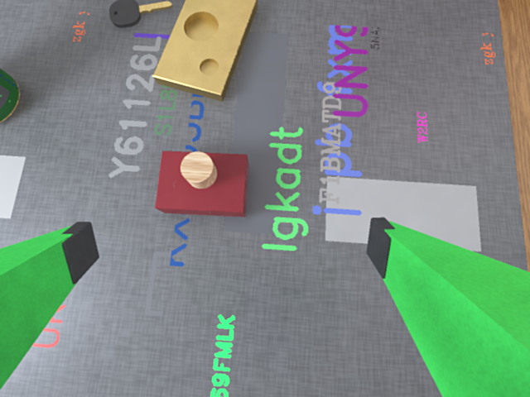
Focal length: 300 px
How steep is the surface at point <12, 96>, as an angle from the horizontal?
90°
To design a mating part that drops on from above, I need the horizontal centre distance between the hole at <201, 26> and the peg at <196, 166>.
14 cm
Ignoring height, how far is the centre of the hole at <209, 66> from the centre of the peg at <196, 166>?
10 cm
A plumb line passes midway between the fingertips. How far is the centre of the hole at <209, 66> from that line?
16 cm
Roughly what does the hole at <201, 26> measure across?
3 cm
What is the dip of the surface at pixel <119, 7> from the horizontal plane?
1°
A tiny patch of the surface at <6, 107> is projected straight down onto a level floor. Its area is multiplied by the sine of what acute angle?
0°
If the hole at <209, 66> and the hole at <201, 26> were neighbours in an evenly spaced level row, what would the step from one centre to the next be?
4 cm
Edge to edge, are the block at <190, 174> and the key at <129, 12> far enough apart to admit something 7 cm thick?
yes
